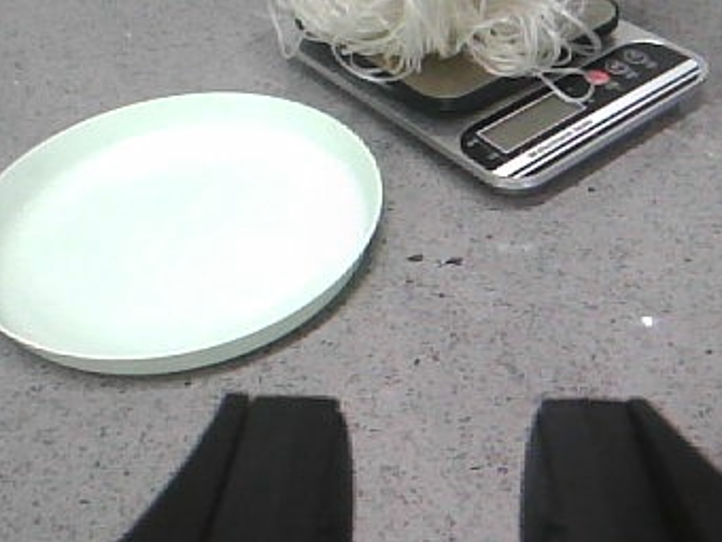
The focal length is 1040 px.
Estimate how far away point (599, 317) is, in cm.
42.8
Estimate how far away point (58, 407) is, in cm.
40.4
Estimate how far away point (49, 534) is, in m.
0.362
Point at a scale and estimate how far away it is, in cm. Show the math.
Position in the image: (512, 132)
Opposite edges: (390, 120), (707, 68)
Span in the image = sqrt((707 - 390)^2 + (120 - 68)^2) = 321 px
Actual span: about 16.3 cm
Distance = focal length * actual span / span in the image = 1040 * 16.3 / 321 = 52.8 cm
